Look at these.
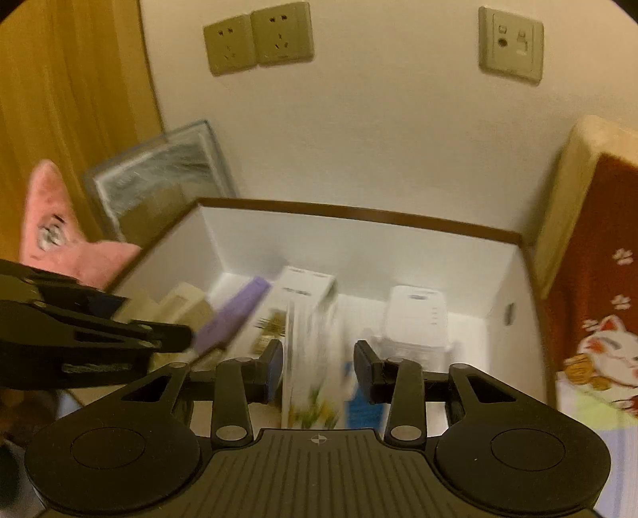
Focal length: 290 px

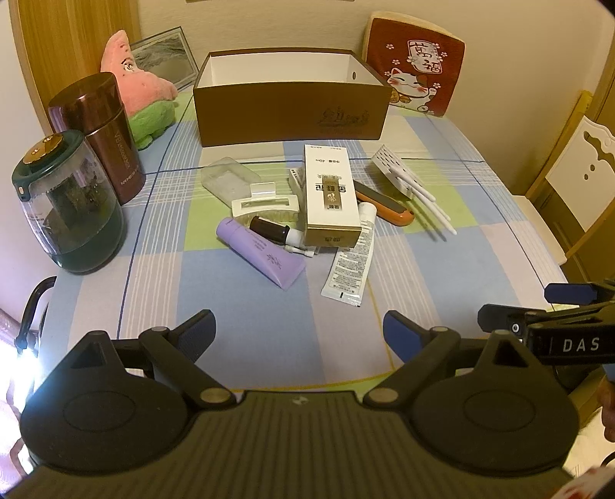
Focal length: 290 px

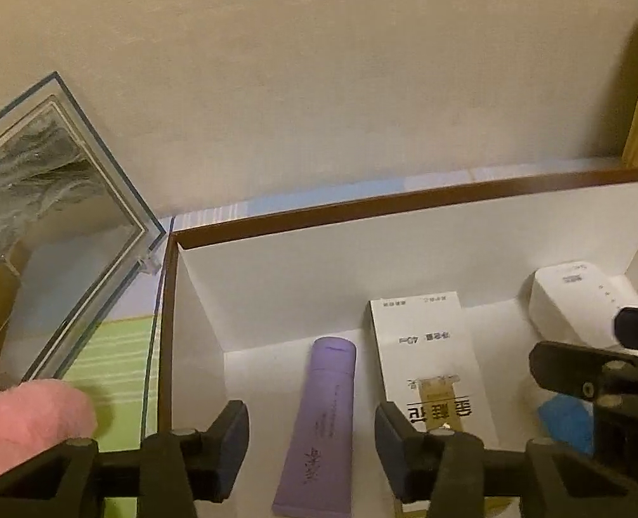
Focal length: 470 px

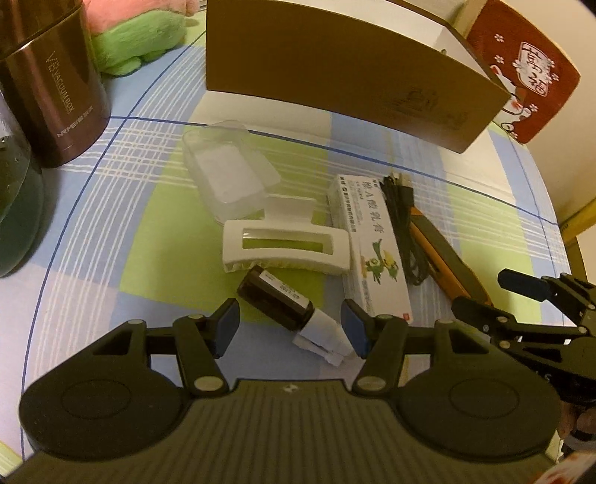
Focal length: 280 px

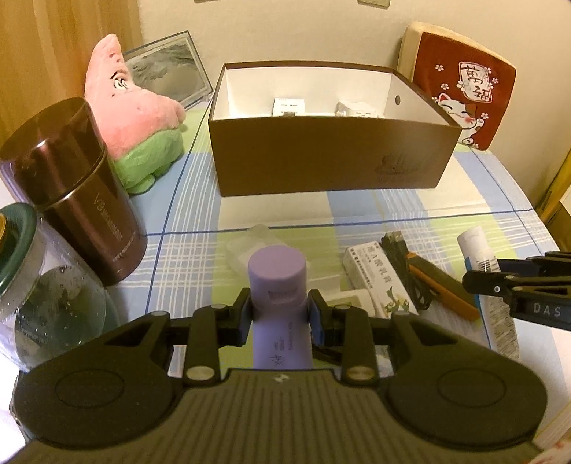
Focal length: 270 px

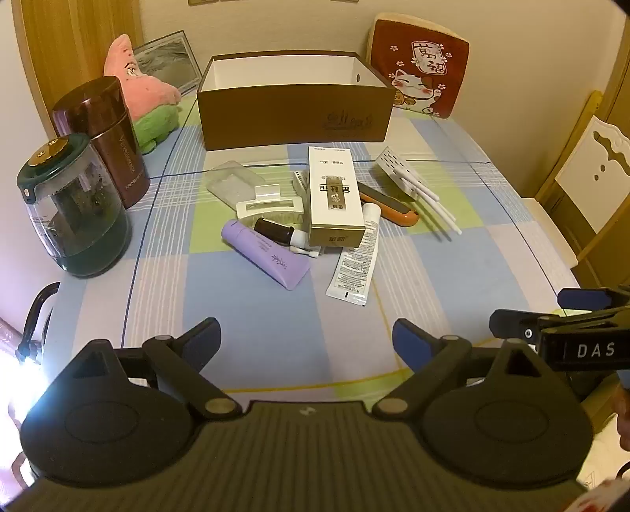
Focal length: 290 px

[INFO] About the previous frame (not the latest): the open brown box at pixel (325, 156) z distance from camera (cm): 32.8
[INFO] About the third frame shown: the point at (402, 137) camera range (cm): 42.1
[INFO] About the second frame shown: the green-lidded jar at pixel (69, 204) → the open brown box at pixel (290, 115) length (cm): 36.6
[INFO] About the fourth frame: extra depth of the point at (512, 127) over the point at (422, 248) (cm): 16.3
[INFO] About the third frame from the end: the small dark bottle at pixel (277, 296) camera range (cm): 16.5
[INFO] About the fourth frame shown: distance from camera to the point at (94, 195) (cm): 19.4
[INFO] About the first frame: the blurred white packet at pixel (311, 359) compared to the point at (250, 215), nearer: blurred white packet at pixel (311, 359)
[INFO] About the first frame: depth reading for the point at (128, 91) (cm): 34.5
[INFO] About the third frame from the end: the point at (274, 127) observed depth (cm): 26.3
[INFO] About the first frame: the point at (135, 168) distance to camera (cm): 36.3
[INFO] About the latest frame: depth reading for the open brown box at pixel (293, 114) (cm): 45.7
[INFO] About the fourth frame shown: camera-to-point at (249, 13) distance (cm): 18.6
